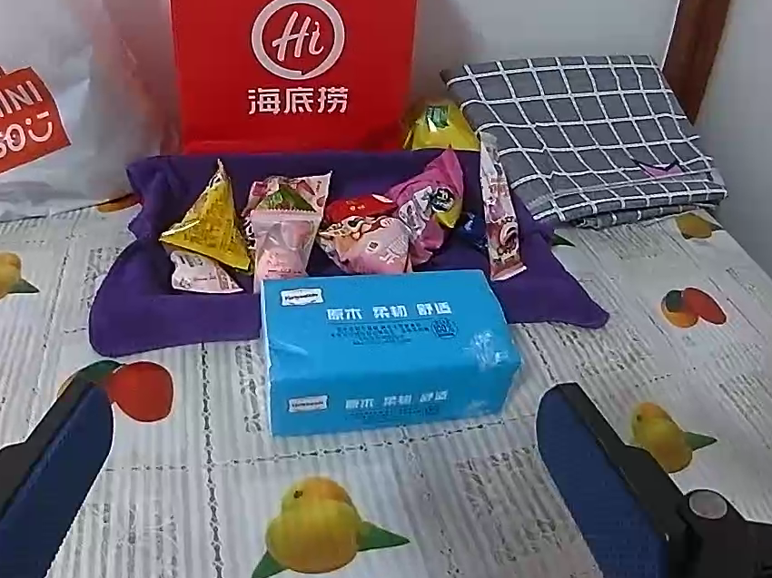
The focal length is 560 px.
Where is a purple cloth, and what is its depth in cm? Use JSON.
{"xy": [140, 314], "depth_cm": 36.9}
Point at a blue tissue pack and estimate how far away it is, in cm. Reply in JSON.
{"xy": [361, 350], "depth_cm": 31.5}
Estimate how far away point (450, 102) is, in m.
0.629
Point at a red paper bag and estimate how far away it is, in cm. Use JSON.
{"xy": [291, 3], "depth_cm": 46.1}
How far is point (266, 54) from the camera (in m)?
0.488
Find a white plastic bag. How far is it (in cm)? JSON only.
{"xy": [8, 76], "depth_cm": 40.8}
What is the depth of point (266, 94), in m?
0.514
